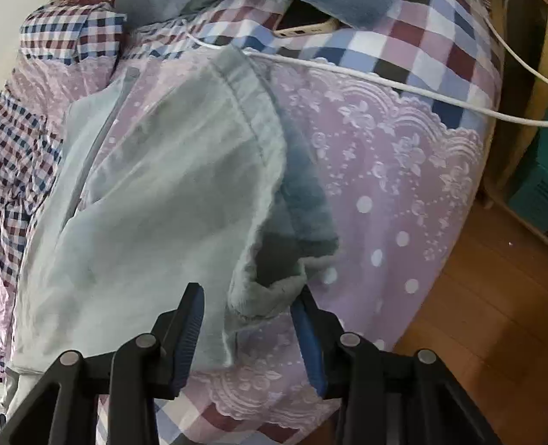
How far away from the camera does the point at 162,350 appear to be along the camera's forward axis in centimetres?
6.9

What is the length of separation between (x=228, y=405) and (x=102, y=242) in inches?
6.38

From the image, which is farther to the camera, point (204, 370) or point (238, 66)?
point (238, 66)

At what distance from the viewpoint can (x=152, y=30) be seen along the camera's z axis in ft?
1.560

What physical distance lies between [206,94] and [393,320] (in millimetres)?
206

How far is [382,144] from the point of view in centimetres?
14.7

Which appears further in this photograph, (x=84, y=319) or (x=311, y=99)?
(x=84, y=319)

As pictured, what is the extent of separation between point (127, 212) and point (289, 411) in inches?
7.20

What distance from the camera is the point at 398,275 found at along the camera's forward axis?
144mm

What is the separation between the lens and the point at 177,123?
19.6cm

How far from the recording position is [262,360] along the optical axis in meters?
0.145

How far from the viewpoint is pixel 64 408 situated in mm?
37

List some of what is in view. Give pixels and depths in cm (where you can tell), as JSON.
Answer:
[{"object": "lilac sheet", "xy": [402, 180], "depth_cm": 14.4}, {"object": "phone", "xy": [307, 27], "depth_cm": 18.6}, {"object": "white cable", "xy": [402, 87]}]

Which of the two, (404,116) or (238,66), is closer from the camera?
(404,116)

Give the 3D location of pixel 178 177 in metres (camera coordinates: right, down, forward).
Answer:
(-0.064, -0.031, 0.171)

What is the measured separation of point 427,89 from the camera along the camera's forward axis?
5.50 inches

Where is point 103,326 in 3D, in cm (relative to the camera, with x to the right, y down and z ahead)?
(-14.7, 9.2, 18.6)

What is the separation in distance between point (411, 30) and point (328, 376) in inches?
8.63
